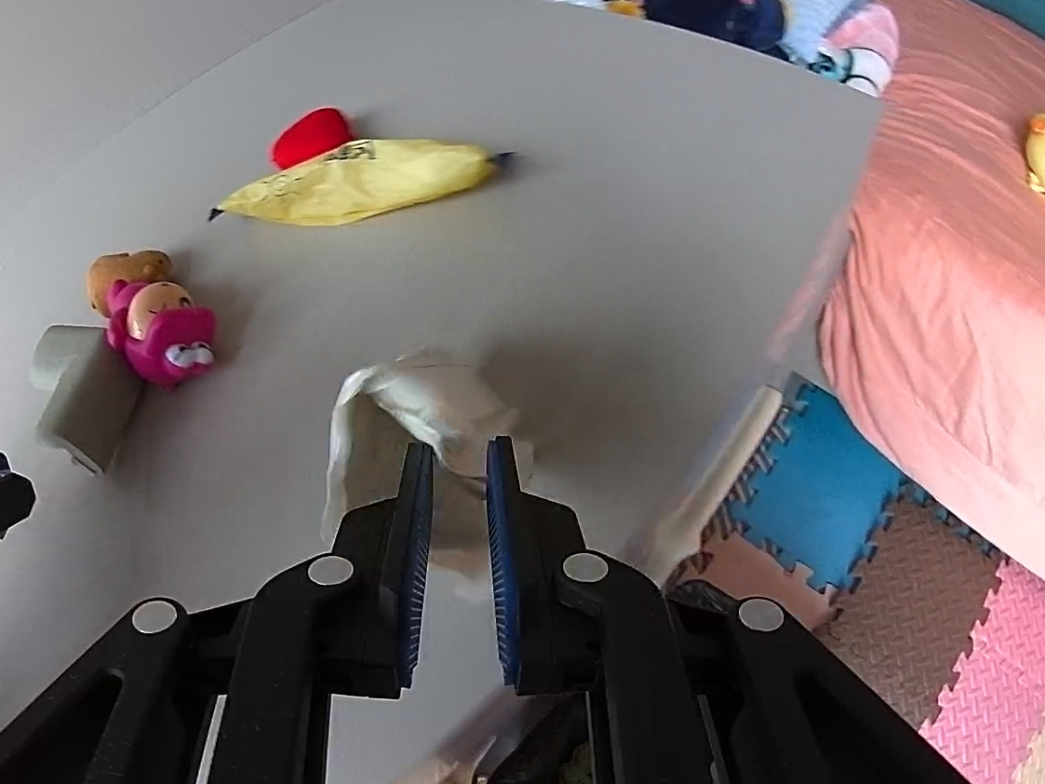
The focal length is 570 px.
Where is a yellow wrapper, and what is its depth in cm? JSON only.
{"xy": [357, 180], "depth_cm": 25.2}
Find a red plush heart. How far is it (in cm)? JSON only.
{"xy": [321, 129], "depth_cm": 28.4}
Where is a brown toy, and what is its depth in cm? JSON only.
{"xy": [151, 264], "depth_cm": 24.7}
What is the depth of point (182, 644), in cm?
6.2
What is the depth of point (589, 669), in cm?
6.5
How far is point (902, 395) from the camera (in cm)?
63.3
